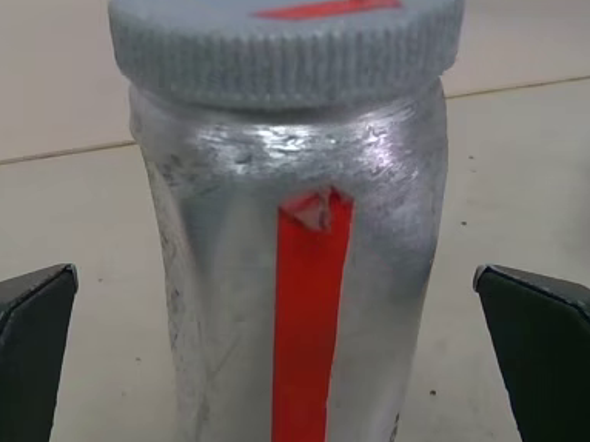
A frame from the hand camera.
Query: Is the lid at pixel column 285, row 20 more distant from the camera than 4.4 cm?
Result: yes
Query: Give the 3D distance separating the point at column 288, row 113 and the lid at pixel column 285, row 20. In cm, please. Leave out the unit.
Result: 1
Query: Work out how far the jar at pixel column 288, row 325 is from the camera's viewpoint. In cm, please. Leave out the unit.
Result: 9
